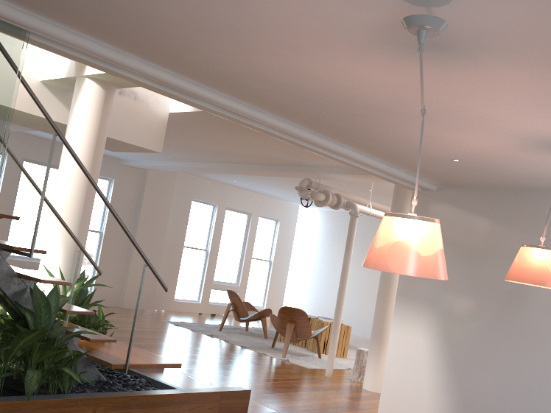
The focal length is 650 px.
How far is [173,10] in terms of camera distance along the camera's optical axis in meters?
2.85

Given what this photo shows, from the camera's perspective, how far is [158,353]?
7.94 m

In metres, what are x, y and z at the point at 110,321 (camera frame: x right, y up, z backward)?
(-2.56, -1.79, -10.12)

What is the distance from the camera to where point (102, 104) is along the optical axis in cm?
537

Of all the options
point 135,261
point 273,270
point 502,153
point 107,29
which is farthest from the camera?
point 273,270

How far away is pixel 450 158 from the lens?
16.4 feet

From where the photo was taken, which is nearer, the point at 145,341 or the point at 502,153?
the point at 502,153

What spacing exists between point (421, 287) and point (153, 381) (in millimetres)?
2826

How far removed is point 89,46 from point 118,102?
304 cm

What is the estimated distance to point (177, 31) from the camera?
312 centimetres

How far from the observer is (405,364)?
6237 millimetres

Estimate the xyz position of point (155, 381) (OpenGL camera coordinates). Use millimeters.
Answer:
(-860, -1251, -4649)

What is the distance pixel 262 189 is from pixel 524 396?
29.2 feet

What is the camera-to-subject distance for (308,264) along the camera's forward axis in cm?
1607

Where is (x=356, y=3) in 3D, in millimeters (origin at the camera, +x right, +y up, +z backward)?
(304, 760, -2449)

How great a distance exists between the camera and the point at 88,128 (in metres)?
5.32

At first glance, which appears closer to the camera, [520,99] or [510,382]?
[520,99]

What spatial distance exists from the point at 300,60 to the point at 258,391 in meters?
4.37

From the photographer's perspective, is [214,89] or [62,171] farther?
[62,171]

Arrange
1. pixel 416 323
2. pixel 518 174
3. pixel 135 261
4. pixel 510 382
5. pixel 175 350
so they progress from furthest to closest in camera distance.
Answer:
1. pixel 135 261
2. pixel 175 350
3. pixel 416 323
4. pixel 510 382
5. pixel 518 174

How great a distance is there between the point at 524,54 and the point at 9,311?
328 cm

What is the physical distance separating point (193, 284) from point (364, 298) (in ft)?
12.9

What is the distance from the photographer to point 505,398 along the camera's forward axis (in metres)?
5.57
